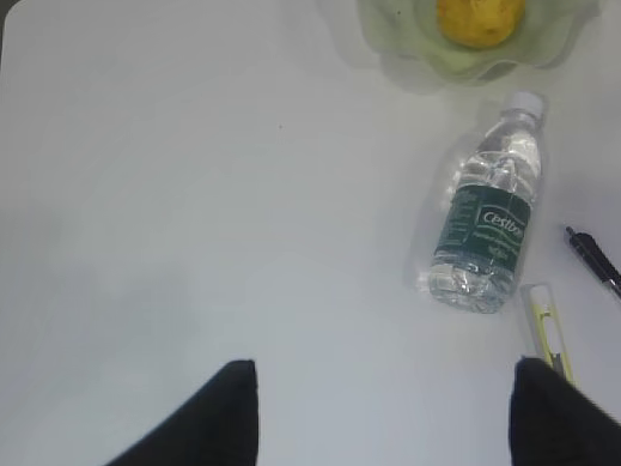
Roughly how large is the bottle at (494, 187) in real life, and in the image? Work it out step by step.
Real span ≈ 17.7 cm
Endpoints: (465, 308), (518, 93)
Span in the image = √((518 - 465)² + (308 - 93)²) = 221 px
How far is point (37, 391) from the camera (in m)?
0.471
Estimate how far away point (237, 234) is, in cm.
49.8
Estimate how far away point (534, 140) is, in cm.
46.3
